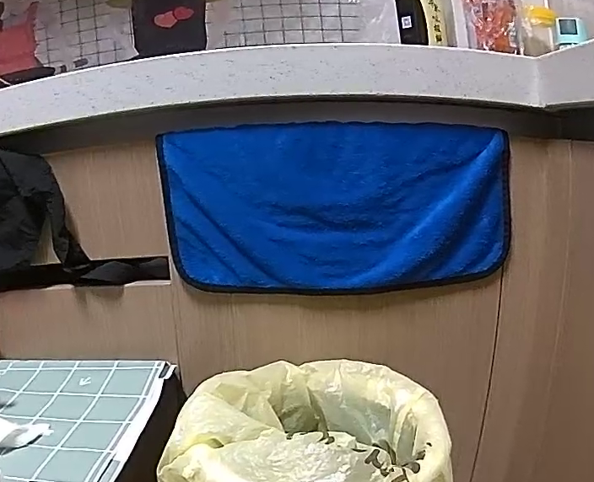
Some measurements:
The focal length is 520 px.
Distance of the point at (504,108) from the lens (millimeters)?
Roughly 506 millimeters

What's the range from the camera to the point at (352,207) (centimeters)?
Roughly 52.0 centimeters

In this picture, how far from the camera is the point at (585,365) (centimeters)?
Roughly 43.0 centimeters

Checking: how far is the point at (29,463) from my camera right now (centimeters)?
Roughly 35.6 centimeters

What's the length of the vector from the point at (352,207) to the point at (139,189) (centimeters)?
Roughly 21.9 centimeters

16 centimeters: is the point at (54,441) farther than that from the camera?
Yes

